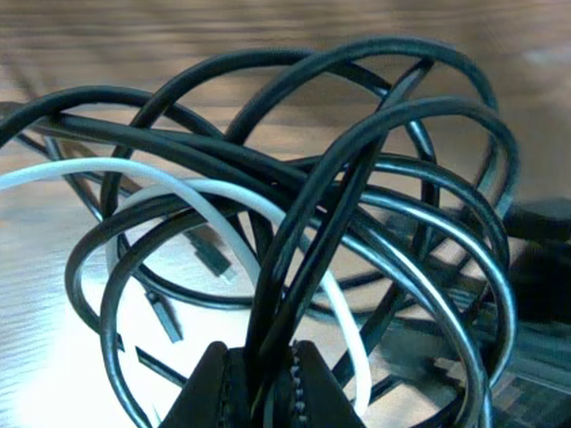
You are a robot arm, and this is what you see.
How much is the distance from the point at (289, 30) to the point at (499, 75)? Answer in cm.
About 18.1 cm apart.
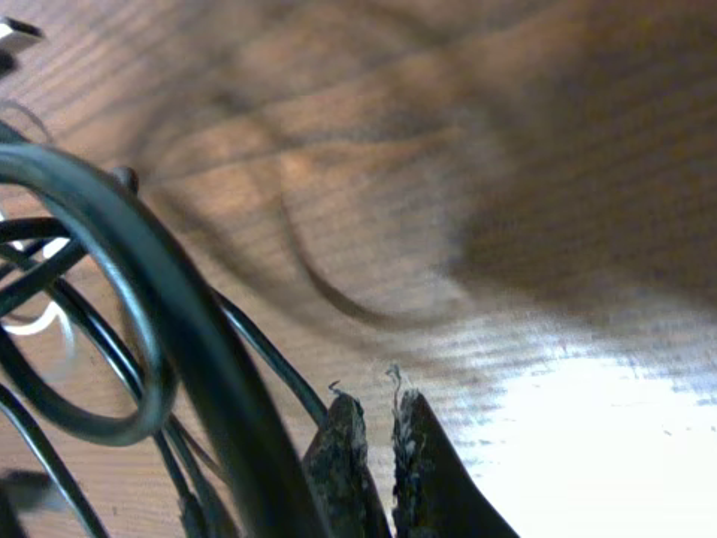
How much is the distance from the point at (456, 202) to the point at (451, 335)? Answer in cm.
About 3.7 cm apart.
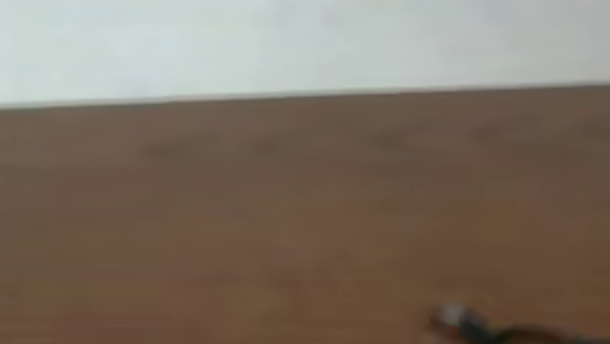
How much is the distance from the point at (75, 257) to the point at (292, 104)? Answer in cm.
About 28.1 cm apart.
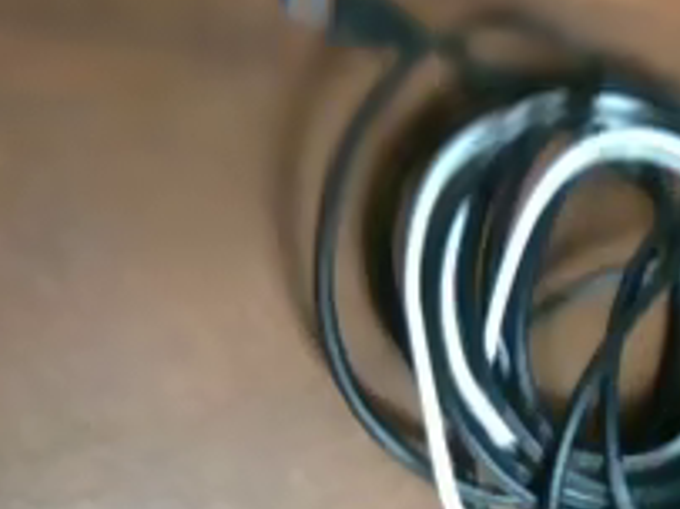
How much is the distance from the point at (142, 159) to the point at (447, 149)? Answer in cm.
About 6.4 cm apart.
